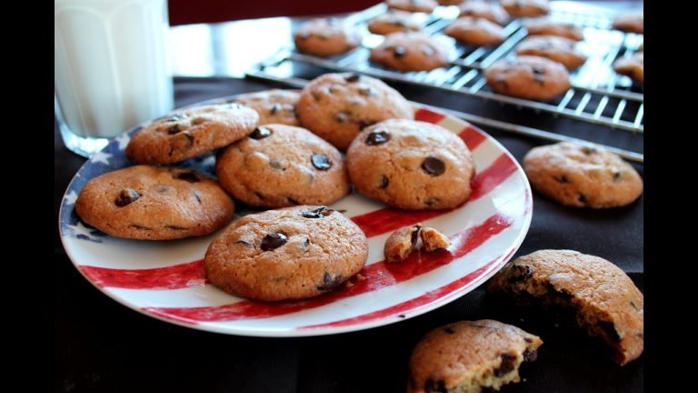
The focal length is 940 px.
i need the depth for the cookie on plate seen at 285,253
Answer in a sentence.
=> The range from the camera to the cookie on plate seen at 285,253 is 38.6 cm.
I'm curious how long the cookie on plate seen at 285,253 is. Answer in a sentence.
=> The length of the cookie on plate seen at 285,253 is about 6.8 cm.
